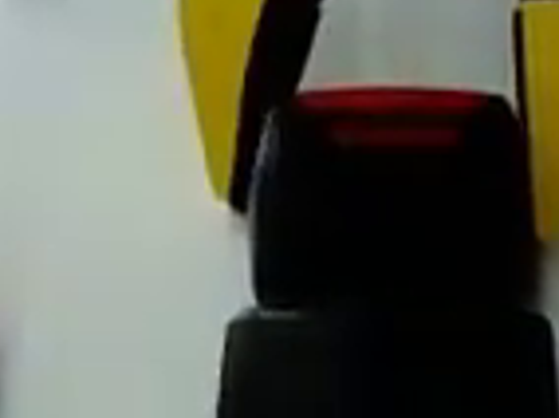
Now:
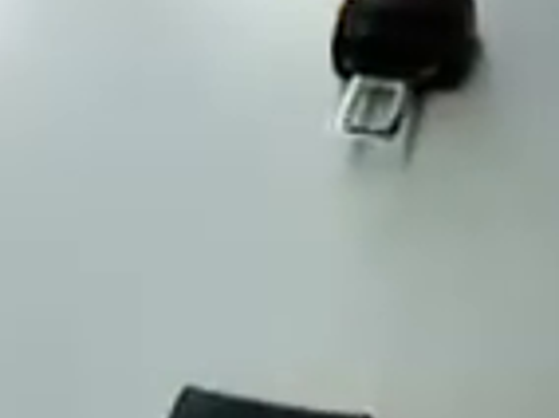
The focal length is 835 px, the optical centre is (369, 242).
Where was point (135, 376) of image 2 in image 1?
out of view
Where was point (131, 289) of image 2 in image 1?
out of view
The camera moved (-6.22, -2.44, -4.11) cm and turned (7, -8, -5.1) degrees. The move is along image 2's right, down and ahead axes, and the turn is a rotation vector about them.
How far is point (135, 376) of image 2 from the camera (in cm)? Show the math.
Match in image 1: out of view, so can't triangulate
Depth by eye ~ 22.8 cm
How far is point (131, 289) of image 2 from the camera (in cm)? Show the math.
Match in image 1: out of view, so can't triangulate
Depth by eye ~ 24.9 cm
